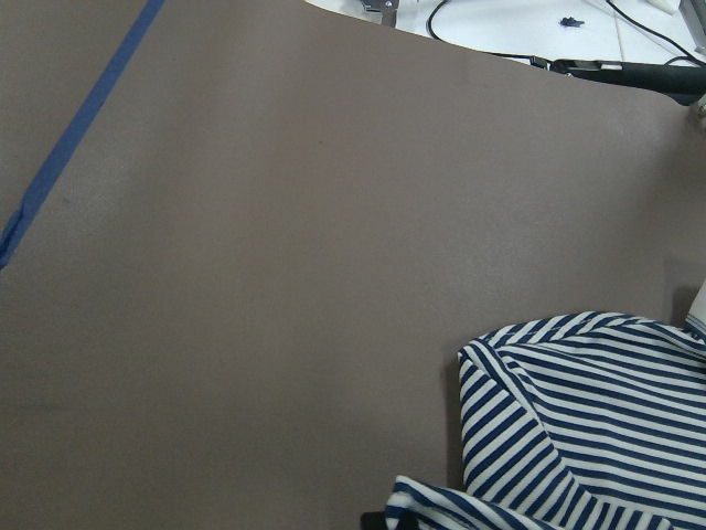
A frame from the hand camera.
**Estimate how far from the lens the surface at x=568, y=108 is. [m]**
0.341 m from the camera.

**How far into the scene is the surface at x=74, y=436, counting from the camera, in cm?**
The surface at x=74, y=436 sits about 19.5 cm away.

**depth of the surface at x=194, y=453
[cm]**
It's about 19.9 cm away.

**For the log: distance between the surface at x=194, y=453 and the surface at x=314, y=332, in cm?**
Just about 7.0 cm.

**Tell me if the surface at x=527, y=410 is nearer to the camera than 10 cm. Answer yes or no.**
no

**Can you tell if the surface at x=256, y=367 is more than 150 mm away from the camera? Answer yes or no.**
yes

